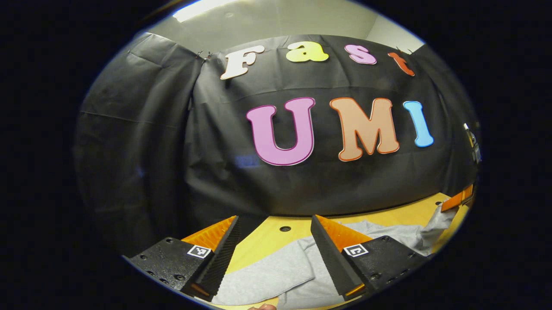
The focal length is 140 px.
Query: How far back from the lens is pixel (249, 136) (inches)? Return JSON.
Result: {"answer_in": 26.1}
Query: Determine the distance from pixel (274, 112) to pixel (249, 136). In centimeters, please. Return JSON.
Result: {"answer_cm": 17.9}
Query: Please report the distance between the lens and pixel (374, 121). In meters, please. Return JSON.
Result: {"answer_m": 0.501}
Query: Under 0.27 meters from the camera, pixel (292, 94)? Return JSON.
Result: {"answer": false}
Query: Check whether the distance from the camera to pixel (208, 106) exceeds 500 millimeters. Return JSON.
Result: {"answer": true}
